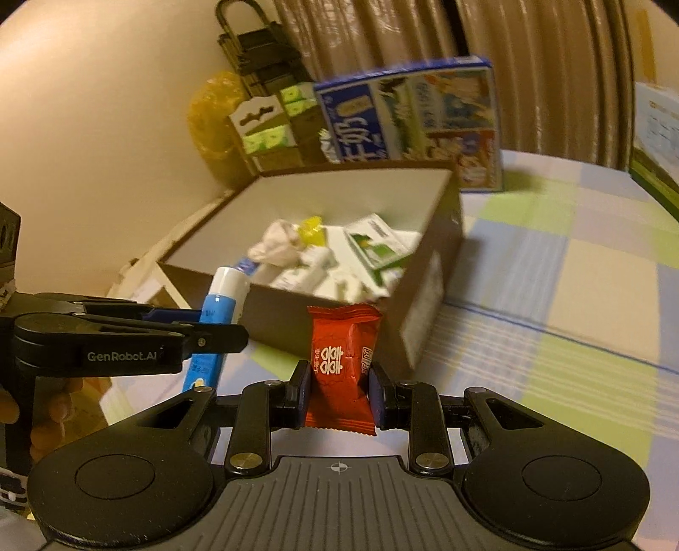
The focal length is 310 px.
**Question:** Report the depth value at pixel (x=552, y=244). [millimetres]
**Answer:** 360 millimetres

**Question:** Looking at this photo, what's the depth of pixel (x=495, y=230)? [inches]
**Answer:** 16.3 inches

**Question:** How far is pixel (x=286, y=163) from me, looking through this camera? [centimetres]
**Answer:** 129.3 centimetres

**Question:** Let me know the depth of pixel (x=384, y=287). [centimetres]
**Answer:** 39.8 centimetres

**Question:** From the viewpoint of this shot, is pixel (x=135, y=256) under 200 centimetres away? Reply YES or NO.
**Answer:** YES

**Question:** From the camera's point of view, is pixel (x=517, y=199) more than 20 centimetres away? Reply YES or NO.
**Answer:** YES

